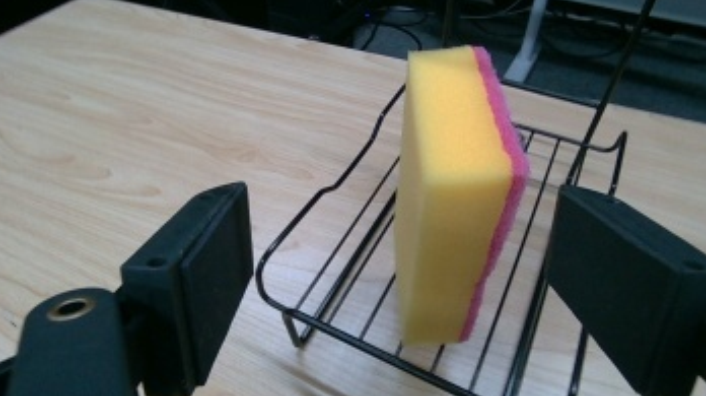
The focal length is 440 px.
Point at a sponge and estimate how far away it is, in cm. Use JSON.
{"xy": [465, 163], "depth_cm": 12.4}
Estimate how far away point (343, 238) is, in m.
0.283
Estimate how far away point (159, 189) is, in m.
0.322
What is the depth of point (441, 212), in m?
0.132
